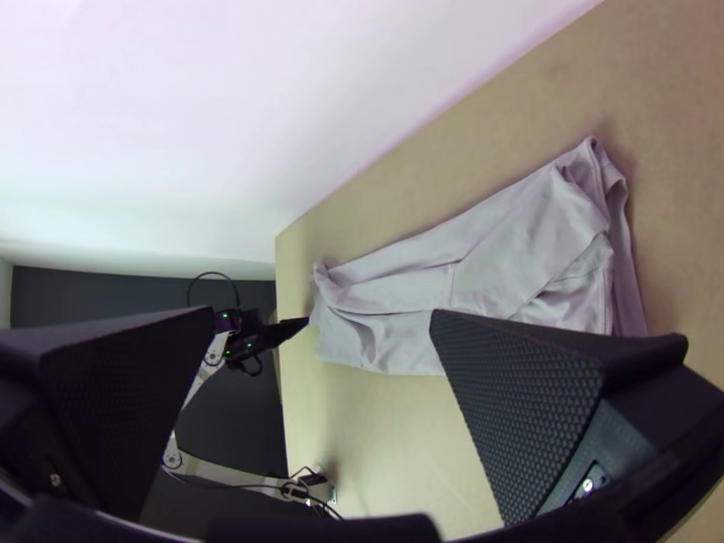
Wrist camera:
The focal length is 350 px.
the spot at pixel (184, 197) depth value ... 69.4 centimeters
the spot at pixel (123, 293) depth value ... 152.6 centimeters
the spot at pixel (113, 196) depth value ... 63.0 centimeters
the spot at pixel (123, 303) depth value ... 152.0 centimeters
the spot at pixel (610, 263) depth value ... 25.7 centimeters
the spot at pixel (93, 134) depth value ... 39.6 centimeters
